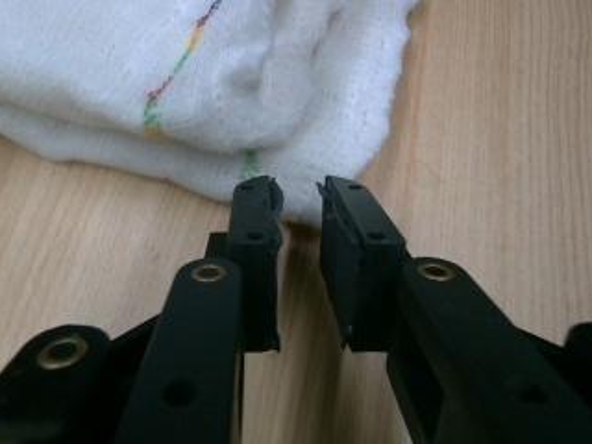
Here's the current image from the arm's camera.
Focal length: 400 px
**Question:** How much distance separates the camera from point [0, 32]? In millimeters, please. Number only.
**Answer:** 101

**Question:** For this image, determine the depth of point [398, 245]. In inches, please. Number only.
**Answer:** 3.0

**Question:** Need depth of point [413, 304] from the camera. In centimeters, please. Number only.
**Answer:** 6.9

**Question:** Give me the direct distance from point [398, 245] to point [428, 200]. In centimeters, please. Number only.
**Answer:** 4.9

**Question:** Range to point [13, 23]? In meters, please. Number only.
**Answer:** 0.101

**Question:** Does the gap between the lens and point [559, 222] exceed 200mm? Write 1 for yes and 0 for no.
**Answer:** 0

